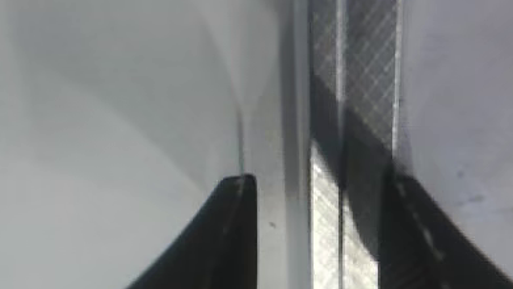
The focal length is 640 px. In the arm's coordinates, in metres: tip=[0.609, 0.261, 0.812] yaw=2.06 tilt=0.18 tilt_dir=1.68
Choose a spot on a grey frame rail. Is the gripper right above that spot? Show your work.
Grey frame rail: at (299, 49)
Going straight down, the gripper lands at: (307, 193)
Gap right in the image ~ -0.001 m
Gap up in the image ~ 0.032 m
Image right, in the arm's axes = (cos(yaw), sin(yaw)) = (cos(2.06), sin(2.06)) = (-0.470, 0.883)
Image up, in the arm's axes = (-sin(yaw), cos(yaw)) = (-0.883, -0.470)
Move = gap right * image right + gap up * image up = -0.001 * (-0.470, 0.883) + 0.032 * (-0.883, -0.470) = (-0.028, -0.016) m
New position = tip + move = (0.609, 0.261) + (-0.028, -0.016) = (0.581, 0.245) m
Distance to move = sqrt((-0.028)**2 + (-0.016)**2) = 0.032 m
Lined up (within 0.02 m)? 0.032 >= 0.02, so no
